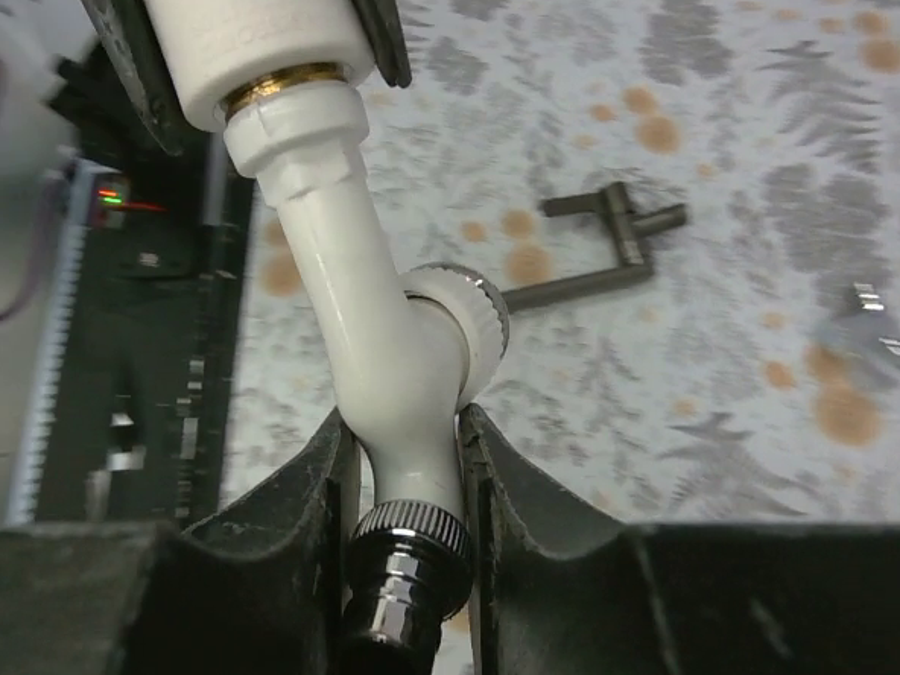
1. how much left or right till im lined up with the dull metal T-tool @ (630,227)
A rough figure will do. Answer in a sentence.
For the fingers to line up with the dull metal T-tool @ (630,227), the hand should shift 173 mm to the right.
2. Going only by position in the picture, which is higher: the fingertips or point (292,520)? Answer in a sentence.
In the picture, the fingertips appear higher than point (292,520).
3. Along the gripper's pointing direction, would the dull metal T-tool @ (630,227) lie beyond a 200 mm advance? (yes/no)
Yes
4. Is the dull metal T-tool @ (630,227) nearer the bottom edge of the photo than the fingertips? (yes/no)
No.
